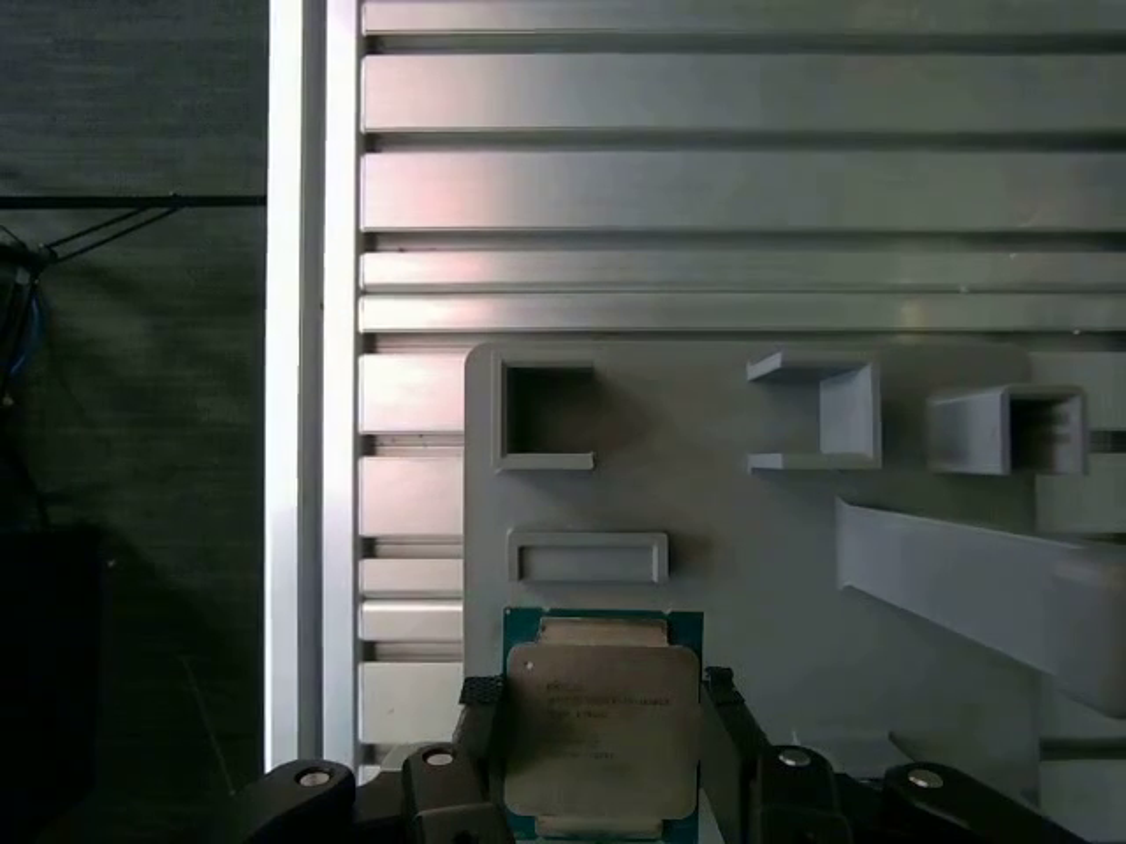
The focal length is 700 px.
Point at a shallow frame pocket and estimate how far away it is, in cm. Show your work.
Pixel: (584, 560)
Endpoints: (514, 557), (667, 557)
Apparent span = 667 - 514 = 153 px
Actual span ≈ 5.5 cm
Depth = focal length × actual span / apparent span = 700 × 5.5 / 153 = 25.2 cm
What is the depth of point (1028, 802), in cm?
26.2
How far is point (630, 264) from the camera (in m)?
0.274
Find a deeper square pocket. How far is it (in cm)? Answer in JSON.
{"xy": [548, 414], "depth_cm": 26.5}
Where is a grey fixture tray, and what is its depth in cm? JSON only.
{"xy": [704, 530], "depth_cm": 26.3}
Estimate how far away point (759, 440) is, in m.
0.265
